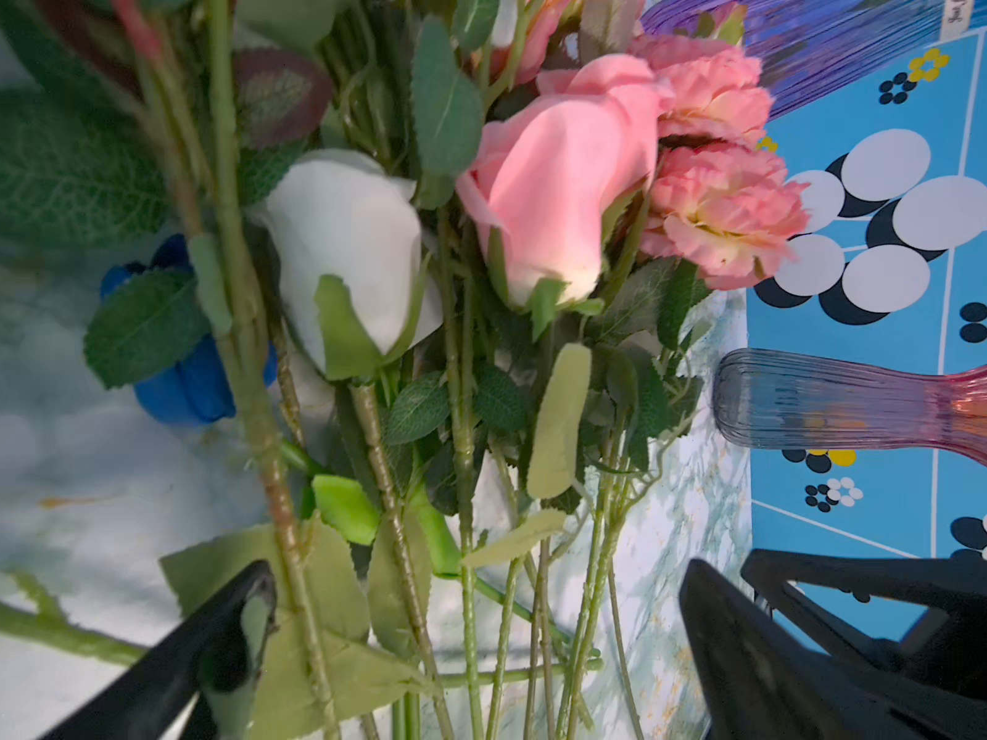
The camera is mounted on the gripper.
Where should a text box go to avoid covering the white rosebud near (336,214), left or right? right
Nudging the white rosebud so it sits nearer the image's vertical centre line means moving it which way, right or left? right
